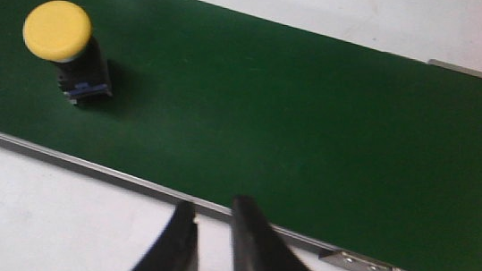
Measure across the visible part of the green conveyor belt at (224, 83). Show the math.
Actual size ≈ 14.2 cm
Edge pixels: (188, 192), (248, 15)
Apparent size = √((248 - 188)² + (192 - 15)²) = 187 px
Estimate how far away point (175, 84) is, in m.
0.32
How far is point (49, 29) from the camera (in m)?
0.24
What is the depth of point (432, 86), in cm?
31.8
